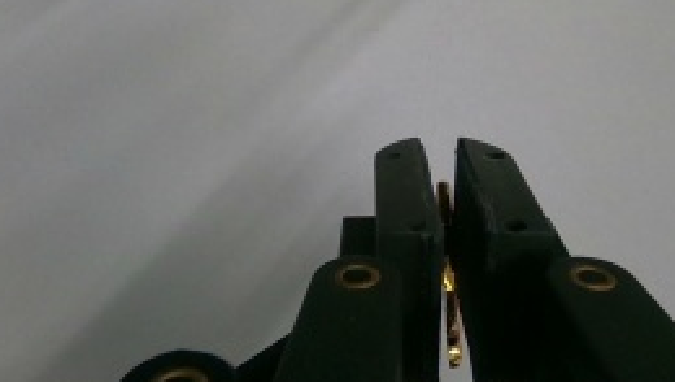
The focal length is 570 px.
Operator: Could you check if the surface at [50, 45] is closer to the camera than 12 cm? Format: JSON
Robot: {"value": false}
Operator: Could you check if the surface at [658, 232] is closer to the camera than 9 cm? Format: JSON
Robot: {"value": false}
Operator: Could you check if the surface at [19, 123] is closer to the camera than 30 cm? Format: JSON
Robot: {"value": true}
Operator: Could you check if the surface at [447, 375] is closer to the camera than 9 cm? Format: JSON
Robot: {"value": false}
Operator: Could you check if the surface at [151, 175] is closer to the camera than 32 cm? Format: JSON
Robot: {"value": true}
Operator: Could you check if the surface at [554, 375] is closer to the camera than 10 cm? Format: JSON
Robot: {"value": true}
